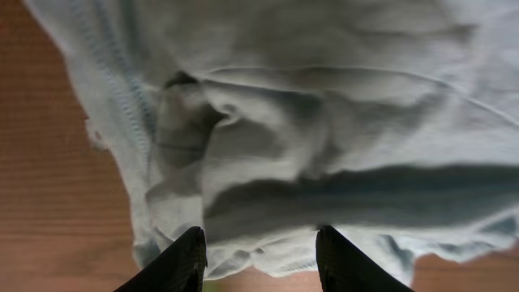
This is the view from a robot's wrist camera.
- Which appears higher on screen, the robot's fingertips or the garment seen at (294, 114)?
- The garment seen at (294, 114).
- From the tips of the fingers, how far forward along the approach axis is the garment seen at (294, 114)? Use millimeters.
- 16 millimetres.
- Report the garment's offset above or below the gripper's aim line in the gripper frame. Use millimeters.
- Up: 42 millimetres.
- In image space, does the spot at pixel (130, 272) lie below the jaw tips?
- Yes.
